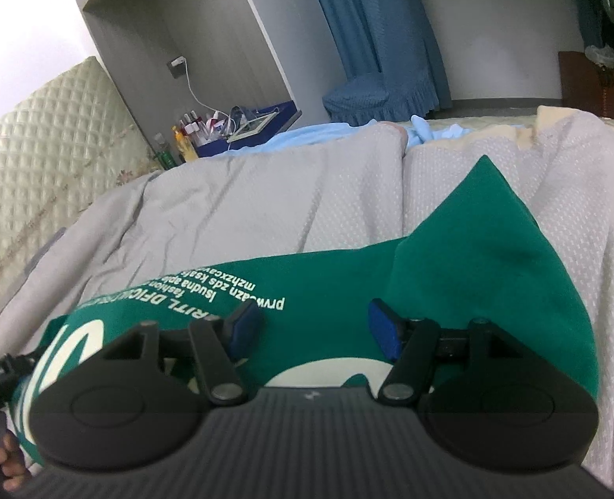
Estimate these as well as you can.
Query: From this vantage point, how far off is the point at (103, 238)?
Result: 21.5 in.
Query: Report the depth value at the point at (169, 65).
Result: 43.8 in.
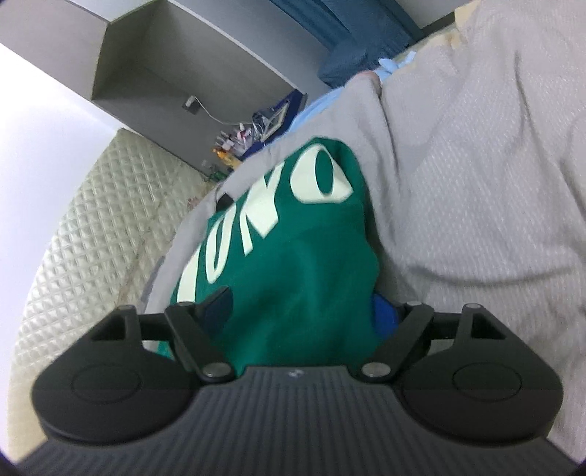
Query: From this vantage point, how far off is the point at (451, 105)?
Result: 8.7 in.
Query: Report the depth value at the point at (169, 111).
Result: 52.9 in.
